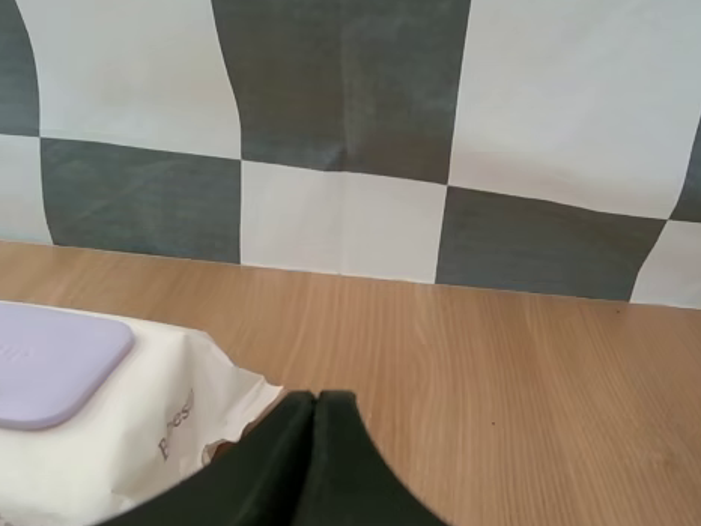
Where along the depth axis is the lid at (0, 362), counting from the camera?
about 23.6 centimeters
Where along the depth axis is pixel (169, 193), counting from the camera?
about 45.9 centimeters
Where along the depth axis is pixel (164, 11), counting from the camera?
about 37.3 centimeters
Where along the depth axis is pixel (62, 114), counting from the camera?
about 43.9 centimeters
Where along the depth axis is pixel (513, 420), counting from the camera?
about 33.2 centimeters
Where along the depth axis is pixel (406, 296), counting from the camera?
about 44.0 centimeters
